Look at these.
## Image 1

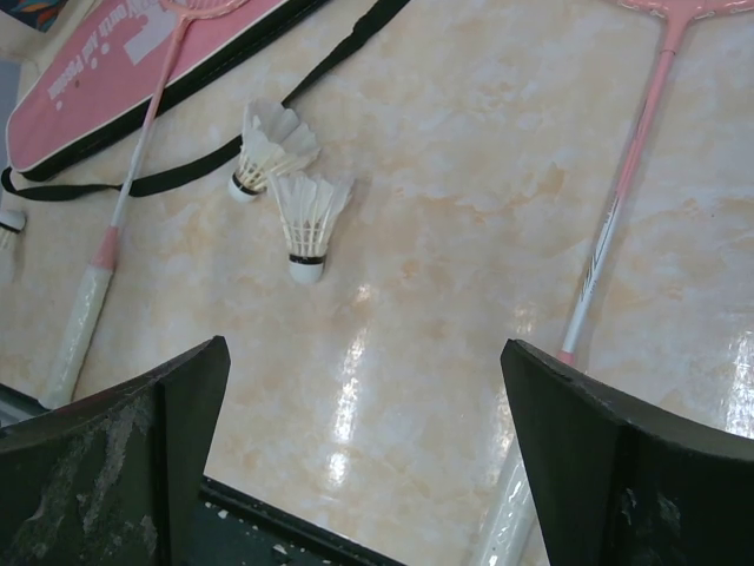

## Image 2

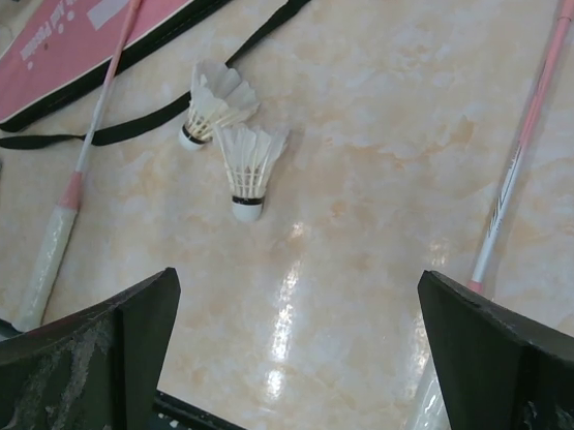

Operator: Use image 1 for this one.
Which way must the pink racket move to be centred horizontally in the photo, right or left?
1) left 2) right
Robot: 2) right
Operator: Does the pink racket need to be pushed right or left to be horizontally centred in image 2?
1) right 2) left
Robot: 1) right
